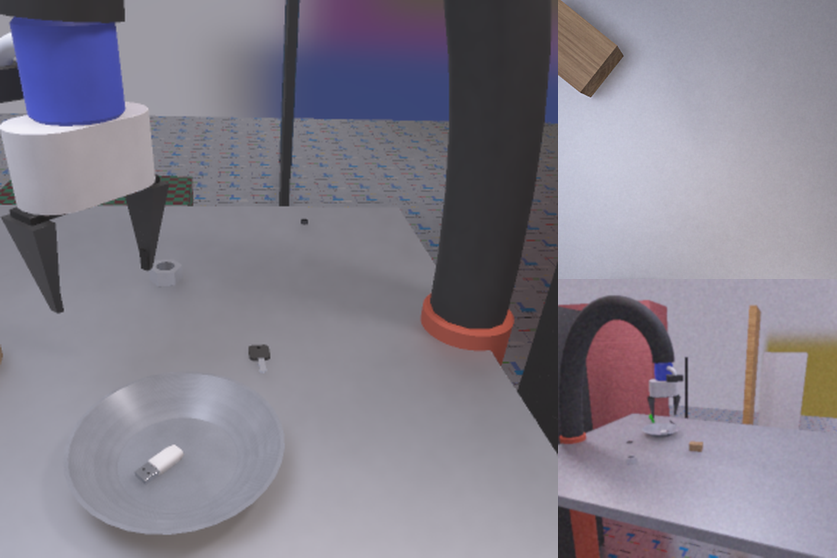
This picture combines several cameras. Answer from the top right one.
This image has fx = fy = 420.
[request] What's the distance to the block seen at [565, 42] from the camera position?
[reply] 20.0cm
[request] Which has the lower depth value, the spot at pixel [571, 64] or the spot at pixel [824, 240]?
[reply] the spot at pixel [571, 64]
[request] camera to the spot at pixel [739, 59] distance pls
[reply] 23.1cm
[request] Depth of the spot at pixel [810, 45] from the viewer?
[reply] 23.3cm
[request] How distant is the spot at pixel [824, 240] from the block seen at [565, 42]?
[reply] 17.3cm
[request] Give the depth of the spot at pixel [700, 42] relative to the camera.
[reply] 22.9cm
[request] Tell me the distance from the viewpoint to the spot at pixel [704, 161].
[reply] 23.0cm
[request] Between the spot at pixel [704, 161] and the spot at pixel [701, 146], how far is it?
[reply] 0.8cm
